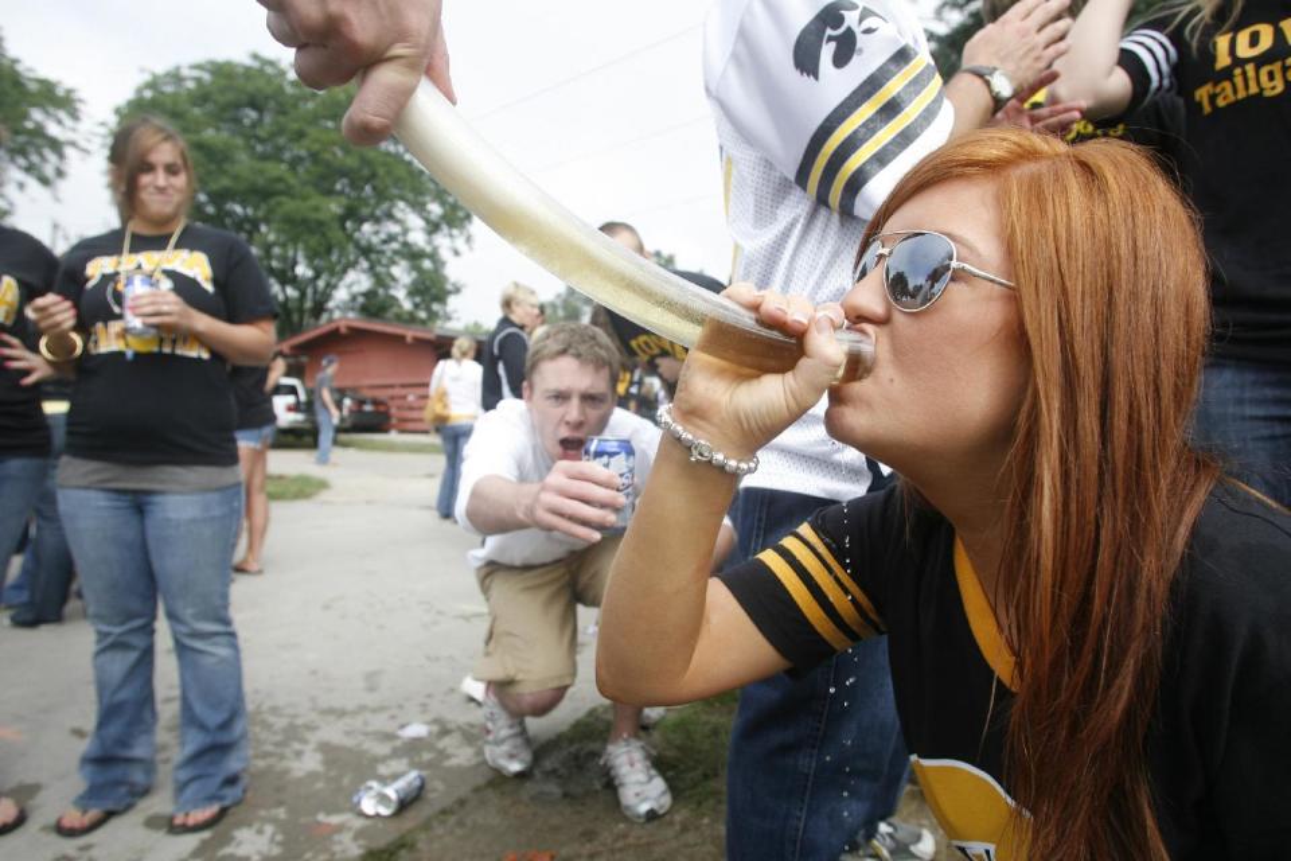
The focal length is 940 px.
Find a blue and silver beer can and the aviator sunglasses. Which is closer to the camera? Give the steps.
Blue and silver beer can: at (620, 467), depth ≈ 114.6 cm
Aviator sunglasses: at (916, 267), depth ≈ 65.3 cm
Depths: 65.3 < 114.6
Closer: aviator sunglasses
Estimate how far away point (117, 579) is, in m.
1.296
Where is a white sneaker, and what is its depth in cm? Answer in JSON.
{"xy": [636, 780], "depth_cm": 138.0}
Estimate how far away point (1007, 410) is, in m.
0.639
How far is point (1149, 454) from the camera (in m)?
0.606
